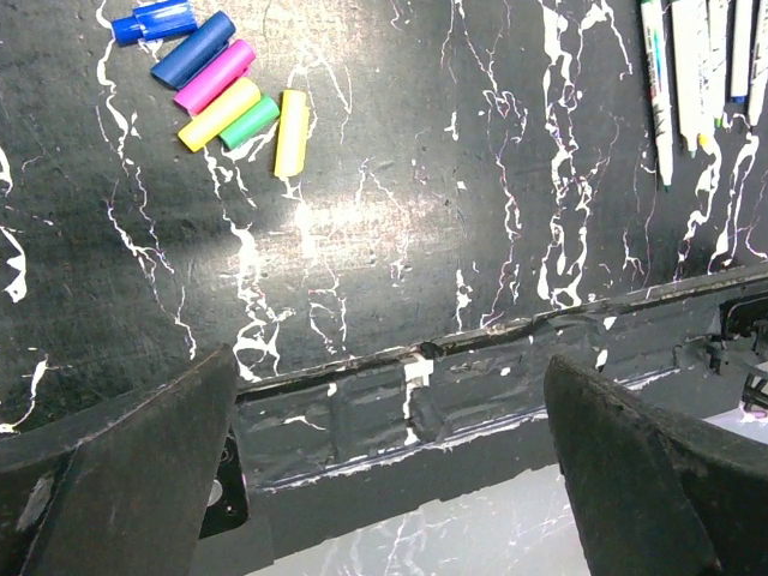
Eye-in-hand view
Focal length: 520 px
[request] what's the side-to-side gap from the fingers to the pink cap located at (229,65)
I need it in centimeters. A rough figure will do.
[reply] Looks like 7 cm left.
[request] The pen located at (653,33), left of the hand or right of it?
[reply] Going by the photo, right.
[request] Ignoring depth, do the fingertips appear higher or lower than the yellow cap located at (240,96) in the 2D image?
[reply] The fingertips are lower in the 2D image.
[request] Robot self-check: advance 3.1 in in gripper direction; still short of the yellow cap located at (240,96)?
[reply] Yes
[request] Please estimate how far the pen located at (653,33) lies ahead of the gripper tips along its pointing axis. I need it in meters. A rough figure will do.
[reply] 0.26 m along the approach axis.
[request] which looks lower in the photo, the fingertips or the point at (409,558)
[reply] In the photo, the point at (409,558) appears lower than the fingertips.
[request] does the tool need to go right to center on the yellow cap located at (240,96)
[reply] No
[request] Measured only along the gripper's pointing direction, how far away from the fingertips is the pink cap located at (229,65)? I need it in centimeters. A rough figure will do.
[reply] Approx. 15 cm.
